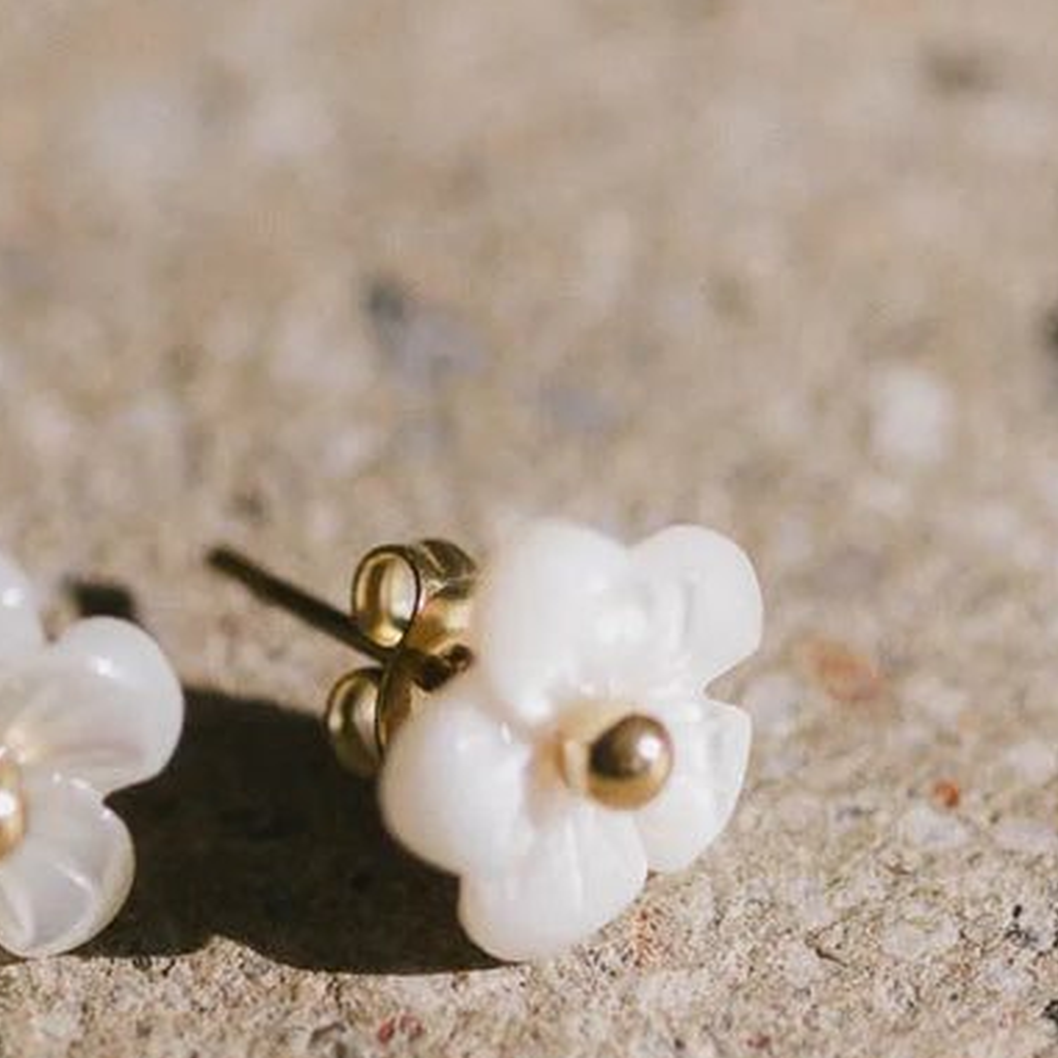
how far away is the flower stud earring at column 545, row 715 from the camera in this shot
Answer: 8.8 cm
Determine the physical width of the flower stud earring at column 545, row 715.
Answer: 0.9 cm
